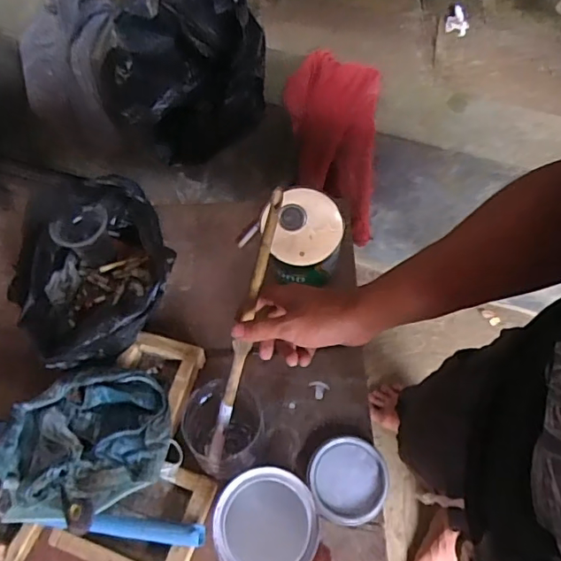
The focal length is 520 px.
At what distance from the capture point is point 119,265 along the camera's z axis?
0.707m

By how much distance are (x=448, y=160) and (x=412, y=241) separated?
0.330 metres

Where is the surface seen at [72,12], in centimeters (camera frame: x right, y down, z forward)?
(-35.1, -45.2, 85.7)

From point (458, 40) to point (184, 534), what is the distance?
7.025 feet

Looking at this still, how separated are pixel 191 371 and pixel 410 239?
62.8 centimetres

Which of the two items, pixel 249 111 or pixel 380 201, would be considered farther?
pixel 380 201

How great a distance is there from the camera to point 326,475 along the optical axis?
63.4 centimetres

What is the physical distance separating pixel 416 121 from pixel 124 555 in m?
0.702

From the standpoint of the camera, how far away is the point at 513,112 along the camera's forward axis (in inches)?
30.64

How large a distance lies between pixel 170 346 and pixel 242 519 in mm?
227

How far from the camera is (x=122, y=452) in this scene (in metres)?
0.600

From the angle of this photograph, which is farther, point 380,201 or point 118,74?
point 380,201

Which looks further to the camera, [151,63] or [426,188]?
[426,188]

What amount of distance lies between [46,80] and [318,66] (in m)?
0.485

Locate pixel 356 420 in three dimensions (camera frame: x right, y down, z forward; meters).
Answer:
(0.098, 0.180, 0.672)

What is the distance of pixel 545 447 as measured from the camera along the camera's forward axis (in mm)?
329

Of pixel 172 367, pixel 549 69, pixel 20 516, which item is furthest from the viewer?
pixel 549 69

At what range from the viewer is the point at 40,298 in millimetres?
650

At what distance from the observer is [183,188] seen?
1211 millimetres

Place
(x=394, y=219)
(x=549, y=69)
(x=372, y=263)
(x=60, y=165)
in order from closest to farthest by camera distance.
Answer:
(x=394, y=219) → (x=372, y=263) → (x=60, y=165) → (x=549, y=69)

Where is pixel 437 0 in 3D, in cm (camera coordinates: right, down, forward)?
(65.5, -116.7, 206.9)

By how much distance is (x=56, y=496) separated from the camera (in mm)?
599

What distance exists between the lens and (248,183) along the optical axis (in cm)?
114.5
